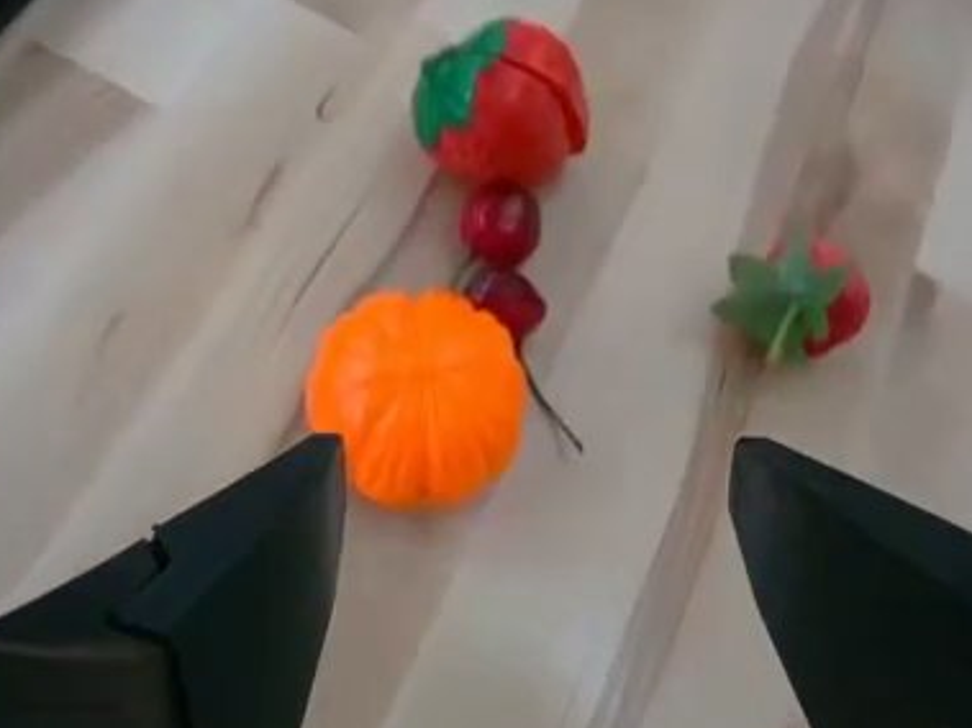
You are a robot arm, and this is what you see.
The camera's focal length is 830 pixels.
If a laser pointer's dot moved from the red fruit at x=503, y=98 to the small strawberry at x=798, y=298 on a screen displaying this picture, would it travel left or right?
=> Right.
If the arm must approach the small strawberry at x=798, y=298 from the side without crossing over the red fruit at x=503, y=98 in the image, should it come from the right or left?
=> Right.
